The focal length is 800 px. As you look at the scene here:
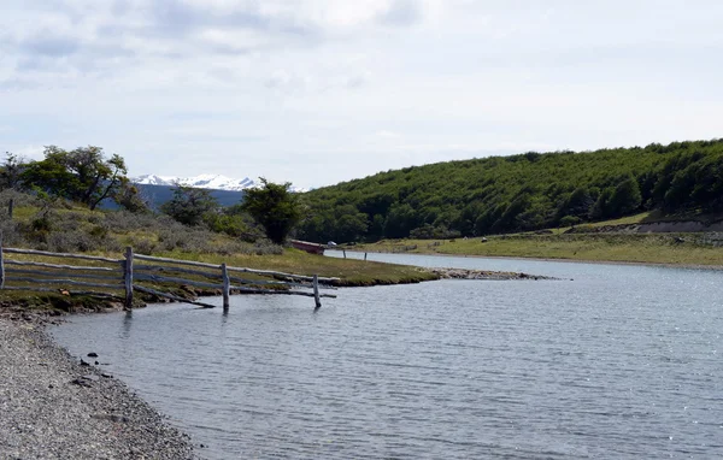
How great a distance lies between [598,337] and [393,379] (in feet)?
43.5

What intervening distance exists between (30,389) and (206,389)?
14.6ft

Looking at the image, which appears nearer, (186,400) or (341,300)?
(186,400)

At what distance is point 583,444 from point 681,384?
7828mm

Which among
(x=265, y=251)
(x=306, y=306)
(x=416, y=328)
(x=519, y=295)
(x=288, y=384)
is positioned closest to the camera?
(x=288, y=384)

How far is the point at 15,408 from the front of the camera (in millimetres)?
14992

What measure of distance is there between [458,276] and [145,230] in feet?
92.3

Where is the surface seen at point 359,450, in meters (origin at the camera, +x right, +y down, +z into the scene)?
(-0.04, 4.29, 15.51)

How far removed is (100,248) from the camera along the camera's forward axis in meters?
46.4

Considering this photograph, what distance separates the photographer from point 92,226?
55.0m

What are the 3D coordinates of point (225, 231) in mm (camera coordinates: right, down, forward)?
(-12809, 171, 75562)

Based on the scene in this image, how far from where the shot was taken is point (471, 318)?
37875 mm

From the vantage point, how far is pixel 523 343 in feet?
98.2

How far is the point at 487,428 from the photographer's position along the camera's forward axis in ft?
57.3

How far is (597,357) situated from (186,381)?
14043 mm

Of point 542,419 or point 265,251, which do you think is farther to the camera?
point 265,251

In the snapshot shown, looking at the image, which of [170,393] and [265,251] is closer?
[170,393]

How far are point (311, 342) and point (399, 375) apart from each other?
6494 millimetres

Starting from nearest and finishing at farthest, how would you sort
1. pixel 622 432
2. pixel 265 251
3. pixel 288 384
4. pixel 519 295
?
pixel 622 432
pixel 288 384
pixel 519 295
pixel 265 251

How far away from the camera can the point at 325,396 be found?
19906 mm

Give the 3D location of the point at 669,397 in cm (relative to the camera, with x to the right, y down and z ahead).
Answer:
(802, 438, 2083)

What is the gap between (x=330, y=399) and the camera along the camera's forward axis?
19656 millimetres

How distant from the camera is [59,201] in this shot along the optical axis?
67.5 meters
